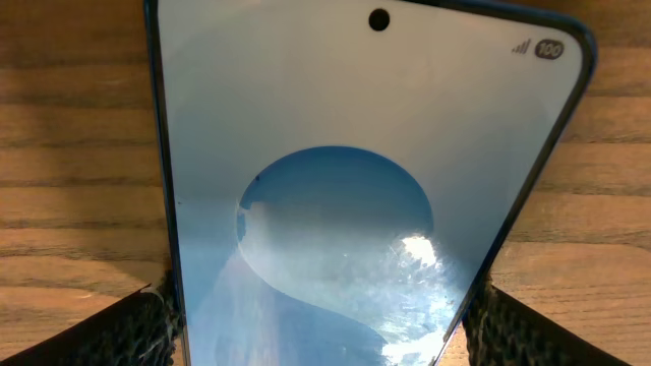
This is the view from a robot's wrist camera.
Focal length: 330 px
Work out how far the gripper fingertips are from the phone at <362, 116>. About 2.3 in from the phone at <362, 116>.
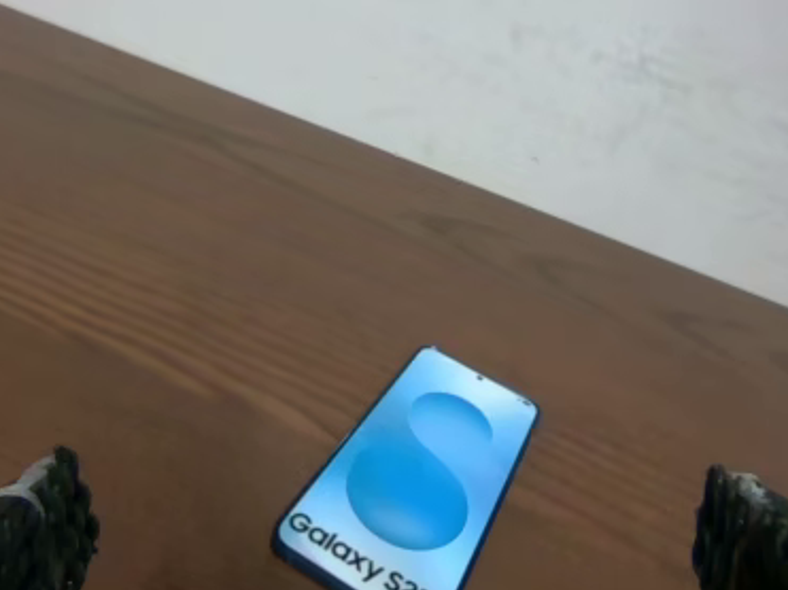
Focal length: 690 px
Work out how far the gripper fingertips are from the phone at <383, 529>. About 7.9 in from the phone at <383, 529>.
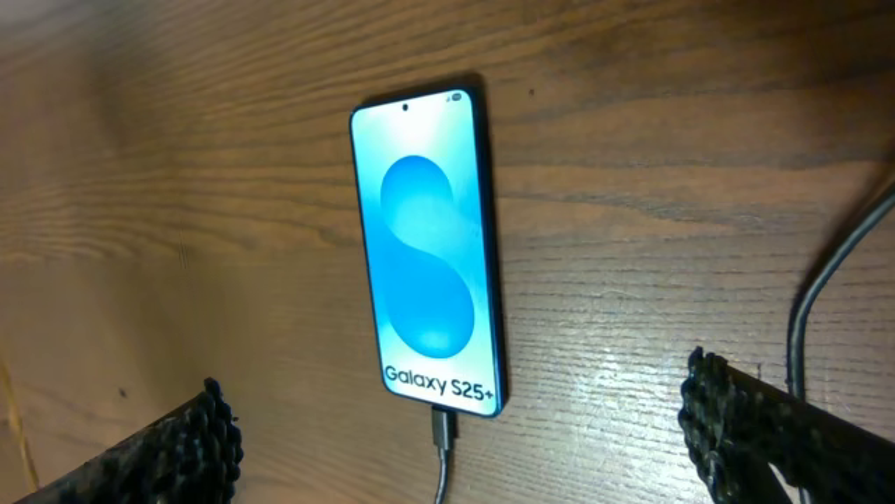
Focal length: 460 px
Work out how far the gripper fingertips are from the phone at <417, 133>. About 5.8 in from the phone at <417, 133>.
